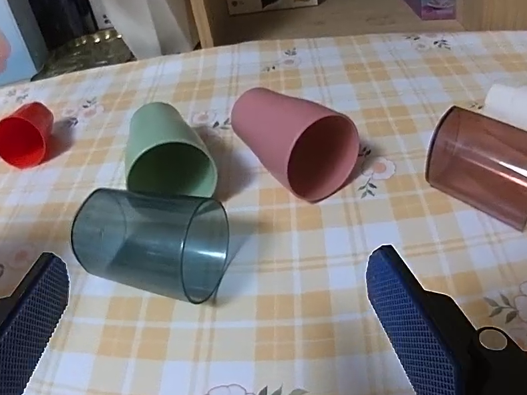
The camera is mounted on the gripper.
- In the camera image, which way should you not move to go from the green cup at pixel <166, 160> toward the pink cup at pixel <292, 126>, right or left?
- Left
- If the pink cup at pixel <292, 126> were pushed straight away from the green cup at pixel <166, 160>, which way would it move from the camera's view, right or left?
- Right
